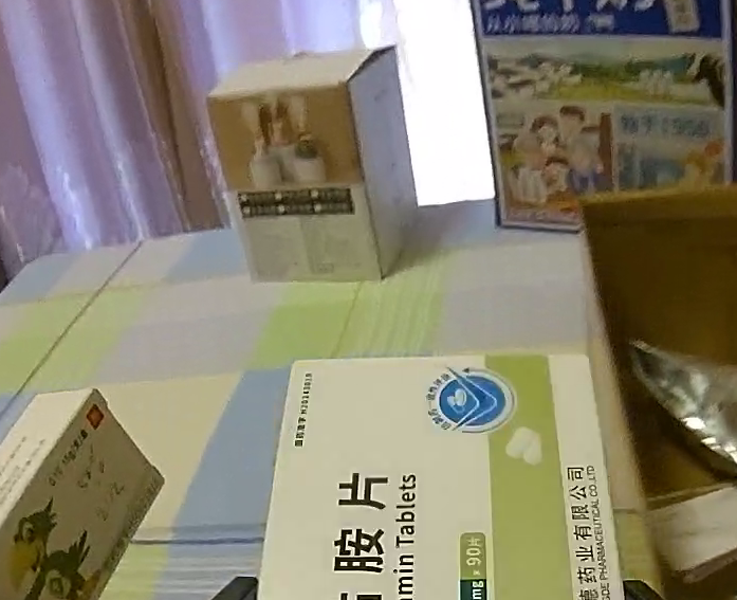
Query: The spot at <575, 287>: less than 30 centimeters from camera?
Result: no
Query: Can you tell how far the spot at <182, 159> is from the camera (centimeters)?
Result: I'd estimate 163.7 centimeters.
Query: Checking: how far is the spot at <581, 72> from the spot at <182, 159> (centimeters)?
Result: Roughly 116.7 centimeters.
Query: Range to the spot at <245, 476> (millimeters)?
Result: Looks like 496 millimeters.
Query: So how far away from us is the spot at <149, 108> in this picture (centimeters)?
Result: The depth is 159.7 centimeters.
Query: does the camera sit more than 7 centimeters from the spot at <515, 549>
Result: yes
